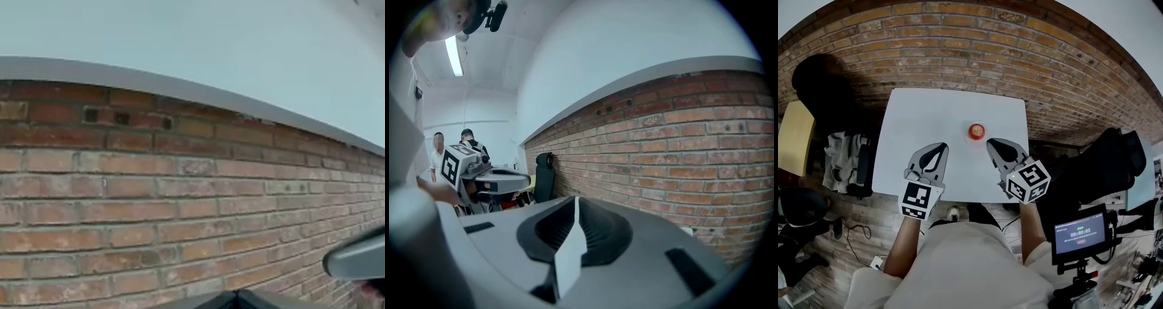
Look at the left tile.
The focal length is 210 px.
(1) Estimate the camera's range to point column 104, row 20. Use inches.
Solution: Around 17.0 in
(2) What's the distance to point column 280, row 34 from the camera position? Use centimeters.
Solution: Around 68.2 cm
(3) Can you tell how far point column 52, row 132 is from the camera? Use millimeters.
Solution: Around 482 mm
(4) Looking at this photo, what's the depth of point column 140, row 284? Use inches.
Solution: Around 18.4 in
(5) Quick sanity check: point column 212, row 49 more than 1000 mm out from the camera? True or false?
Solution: False
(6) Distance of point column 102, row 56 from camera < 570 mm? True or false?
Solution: True
